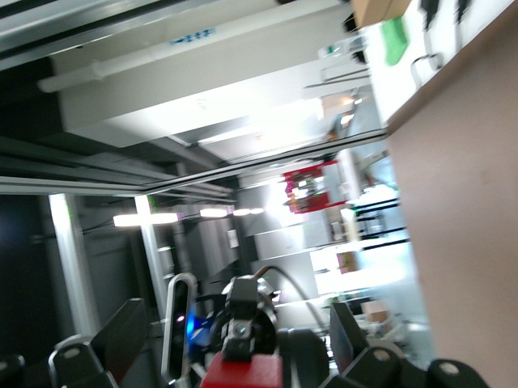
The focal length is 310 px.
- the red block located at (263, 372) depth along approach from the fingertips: 56 mm
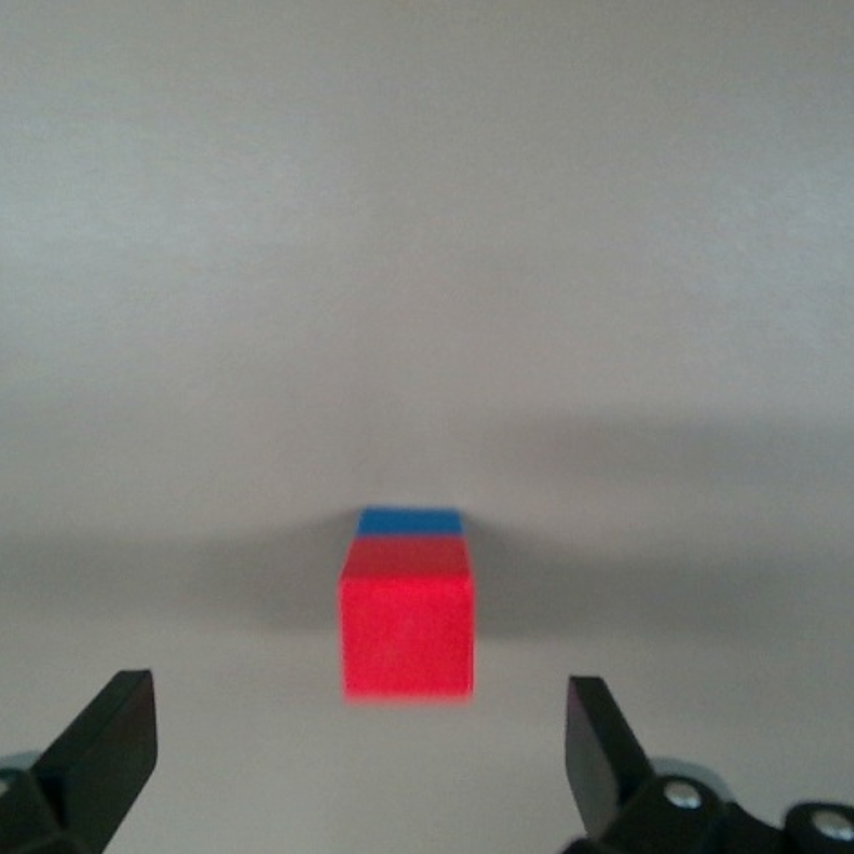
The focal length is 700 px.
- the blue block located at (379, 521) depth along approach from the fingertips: 166 mm
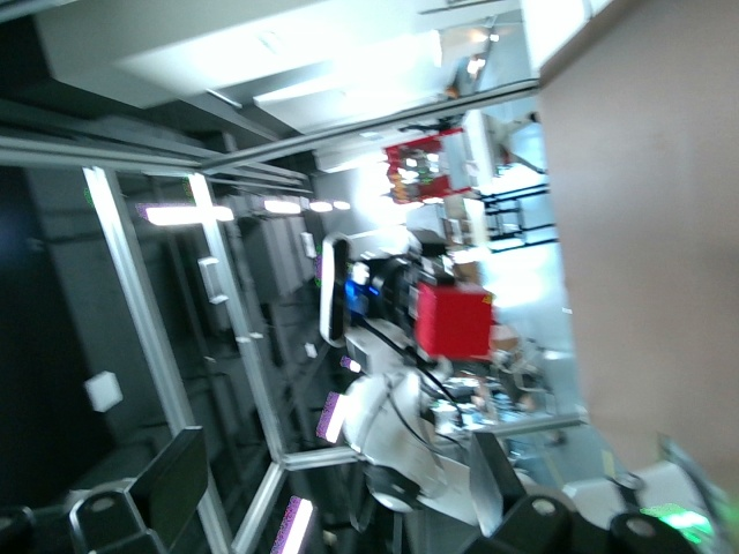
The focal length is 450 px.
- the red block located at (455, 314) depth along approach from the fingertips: 161 mm
